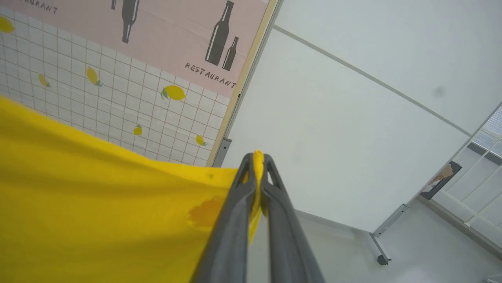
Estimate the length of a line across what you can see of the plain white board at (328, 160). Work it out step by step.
True size ~ 78.6 cm
Endpoints: (302, 210), (371, 81)
Size in pixels = sqrt((371 - 302)**2 + (210 - 81)**2) = 146 px
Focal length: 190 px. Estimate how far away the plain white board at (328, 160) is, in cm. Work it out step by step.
Depth = focal length * true size / size in pixels = 190 * 78.6 / 146 = 102.3 cm
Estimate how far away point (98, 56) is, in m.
0.610
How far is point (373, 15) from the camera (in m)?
0.731
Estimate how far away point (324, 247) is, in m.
1.126
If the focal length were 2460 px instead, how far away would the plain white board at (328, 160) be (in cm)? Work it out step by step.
Depth = focal length * true size / size in pixels = 2460 * 78.6 / 146 = 1324.4 cm
